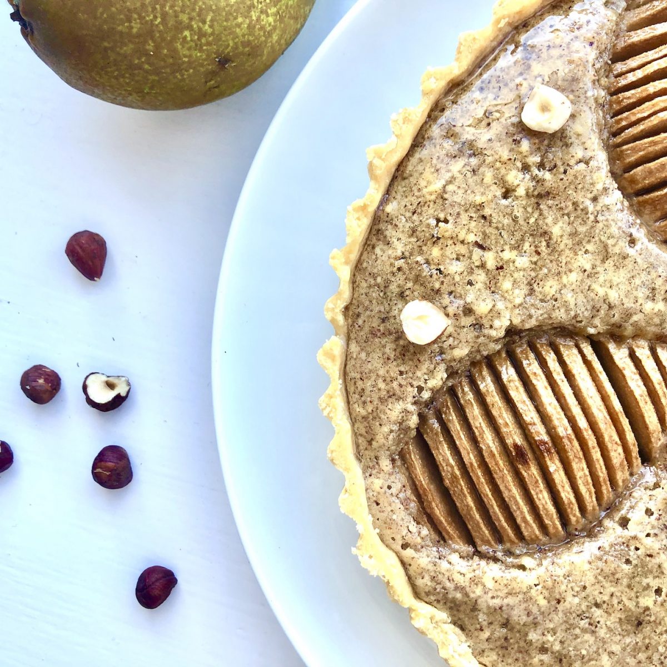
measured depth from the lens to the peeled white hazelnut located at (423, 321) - 295 millimetres.
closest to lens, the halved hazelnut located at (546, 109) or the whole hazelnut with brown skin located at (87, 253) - The halved hazelnut.
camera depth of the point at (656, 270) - 302 millimetres.
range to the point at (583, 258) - 300 millimetres.
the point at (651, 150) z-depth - 298 millimetres.
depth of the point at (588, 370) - 301 millimetres.
